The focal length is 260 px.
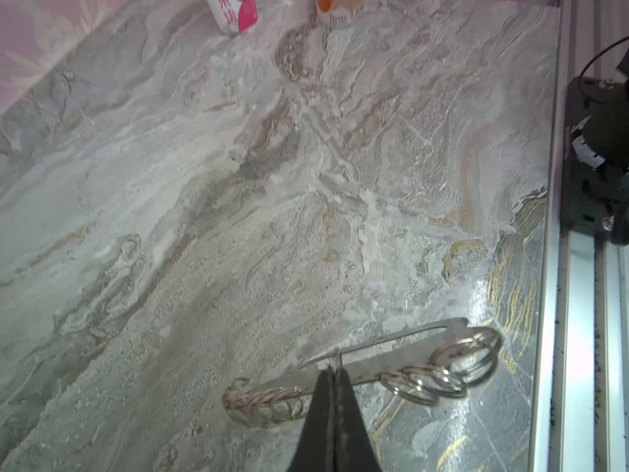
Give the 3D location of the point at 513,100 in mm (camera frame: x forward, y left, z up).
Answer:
(325, -262, 166)

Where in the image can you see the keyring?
(393, 359)

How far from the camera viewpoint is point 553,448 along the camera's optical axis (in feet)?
0.667

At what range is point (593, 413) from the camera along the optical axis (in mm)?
210

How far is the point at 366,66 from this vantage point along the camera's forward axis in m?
0.371

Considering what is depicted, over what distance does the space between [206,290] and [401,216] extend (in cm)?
21.2

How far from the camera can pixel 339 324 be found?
245mm

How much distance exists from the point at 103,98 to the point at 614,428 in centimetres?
66.8

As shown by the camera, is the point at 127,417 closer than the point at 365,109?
Yes

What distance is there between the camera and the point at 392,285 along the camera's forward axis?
25.5 centimetres

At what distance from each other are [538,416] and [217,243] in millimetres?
328

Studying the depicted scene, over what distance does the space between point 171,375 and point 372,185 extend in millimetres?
259

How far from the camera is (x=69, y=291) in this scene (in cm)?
28.4

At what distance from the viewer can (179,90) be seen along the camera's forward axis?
38.4 cm

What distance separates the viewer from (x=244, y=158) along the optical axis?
1.076 ft

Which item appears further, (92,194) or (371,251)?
(92,194)

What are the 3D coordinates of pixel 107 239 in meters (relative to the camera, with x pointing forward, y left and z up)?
(0.302, 0.220, -0.003)

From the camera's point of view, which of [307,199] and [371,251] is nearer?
[371,251]
